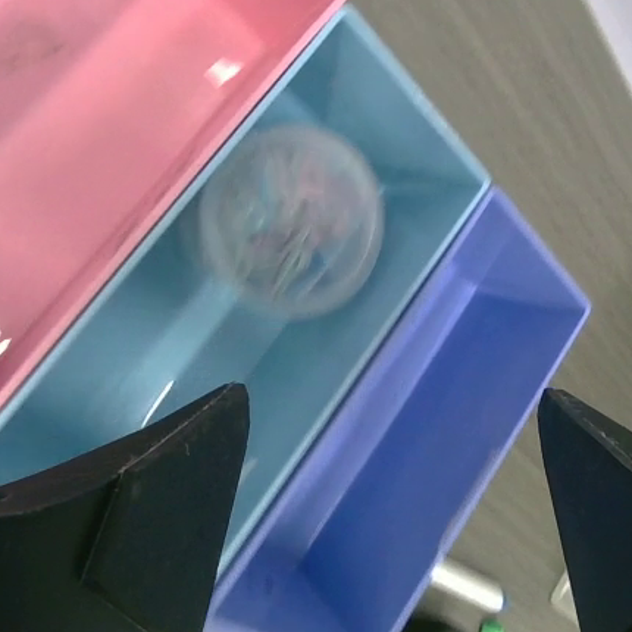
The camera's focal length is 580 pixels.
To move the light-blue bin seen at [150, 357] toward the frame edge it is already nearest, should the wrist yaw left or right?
right
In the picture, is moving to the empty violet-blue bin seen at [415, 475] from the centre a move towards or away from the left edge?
away from
